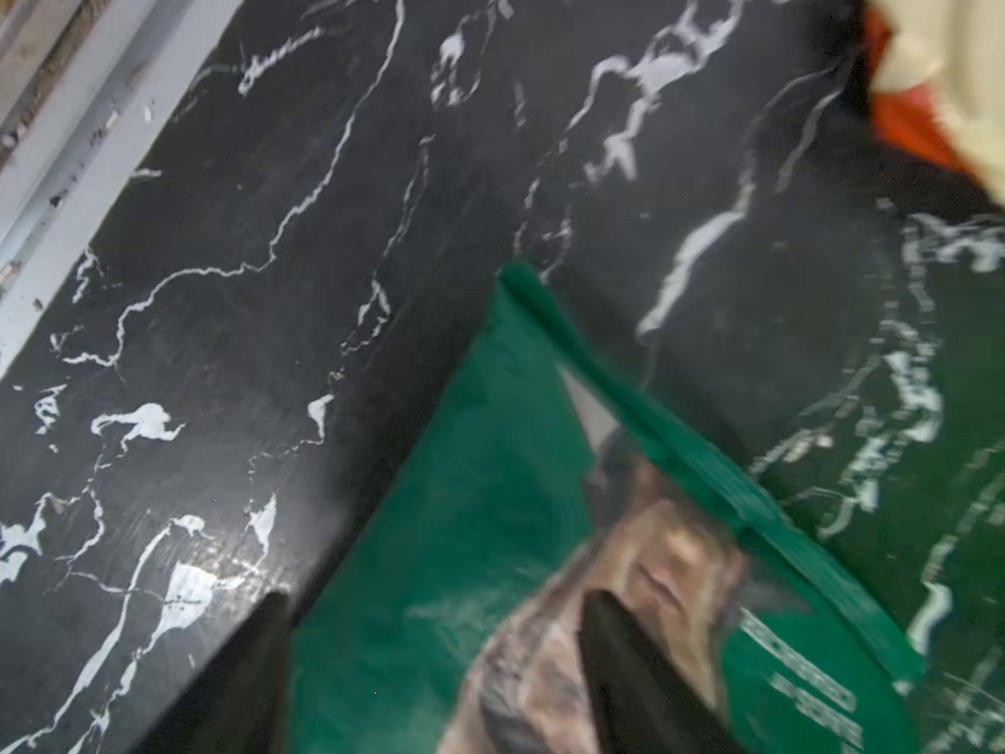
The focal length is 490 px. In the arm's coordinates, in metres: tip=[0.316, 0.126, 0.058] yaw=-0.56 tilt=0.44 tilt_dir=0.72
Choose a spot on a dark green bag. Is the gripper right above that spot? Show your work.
Dark green bag: pixel (741, 625)
Spot straight below the gripper: (420, 510)
Gap right in the picture ≈ 0.091 m
Gap up in the picture ≈ -0.029 m
Picture right, in the arm's axes = (cos(yaw), sin(yaw)) = (cos(-0.56), sin(-0.56)) = (0.847, -0.531)
Picture up, in the arm's axes = (-sin(yaw), cos(yaw)) = (0.531, 0.847)
Move = gap right × picture right + gap up × picture up = 0.091 × (0.847, -0.531) + (-0.029) × (0.531, 0.847) = (0.062, -0.073) m
Goal = tip + move = (0.316, 0.126) + (0.062, -0.073) = (0.378, 0.053) m
Length of the move = √(0.062² + (-0.073)²) = 0.096 m
Lined up (within 0.02 m)? 0.096 ≥ 0.02, so no
